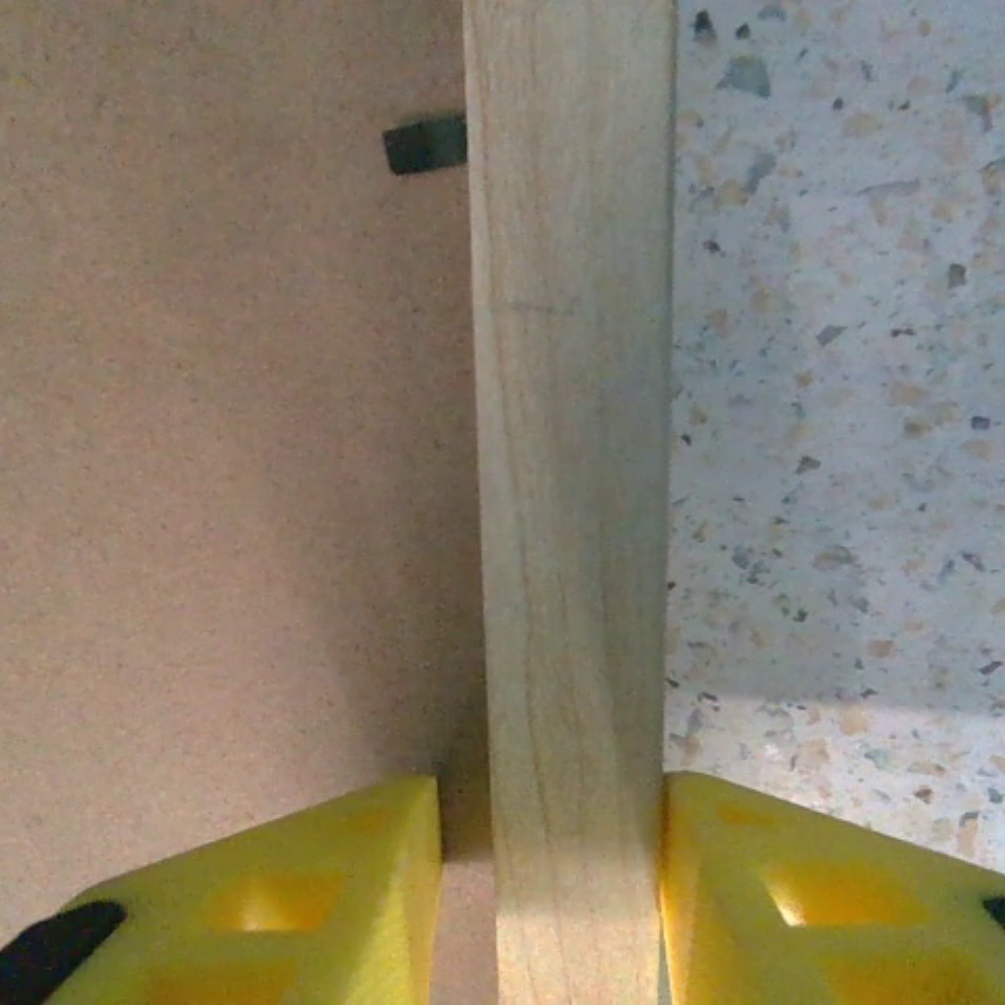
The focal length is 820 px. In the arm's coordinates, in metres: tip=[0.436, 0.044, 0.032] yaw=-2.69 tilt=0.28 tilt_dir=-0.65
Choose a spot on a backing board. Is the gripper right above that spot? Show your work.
Backing board: pixel (153, 419)
Spot straight below the gripper: (544, 815)
Error right in the picture ≈ -0.052 m
Error up in the picture ≈ 0.043 m
Picture right, in the arm's axes = (cos(yaw), sin(yaw)) = (cos(-2.69), sin(-2.69)) = (-0.900, -0.436)
Picture up, in the arm's axes = (-sin(yaw), cos(yaw)) = (0.436, -0.900)
Move = error right · picture right + error up · picture up = -0.052 · (-0.900, -0.436) + 0.043 · (0.436, -0.900) = (0.066, -0.016) m
Goal = tip + move = (0.436, 0.044) + (0.066, -0.016) = (0.502, 0.028) m
Distance to move = √(0.066² + (-0.016)²) = 0.068 m
Lined up (within 0.02 m)? 0.068 ≥ 0.02, so no
